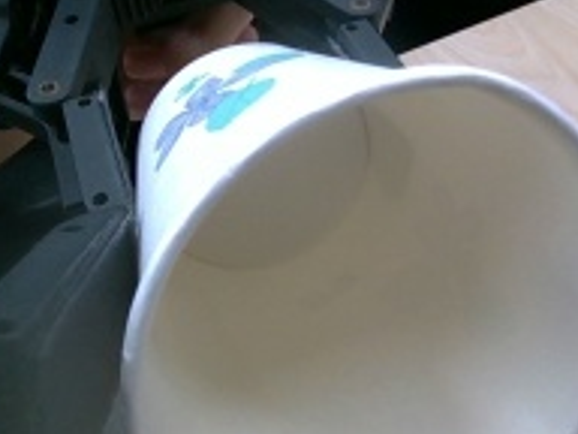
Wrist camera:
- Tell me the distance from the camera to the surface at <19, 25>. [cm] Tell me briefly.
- I'd estimate 15.9 cm.
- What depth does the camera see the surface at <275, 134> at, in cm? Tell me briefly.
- About 6.8 cm from the camera.
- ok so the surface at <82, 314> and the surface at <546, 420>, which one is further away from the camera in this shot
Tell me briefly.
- The surface at <546, 420>, by depth.
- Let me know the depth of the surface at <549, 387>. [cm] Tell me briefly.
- Depth: 9.8 cm.
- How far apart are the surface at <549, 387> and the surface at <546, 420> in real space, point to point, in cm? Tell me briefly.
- Around 0.5 cm.
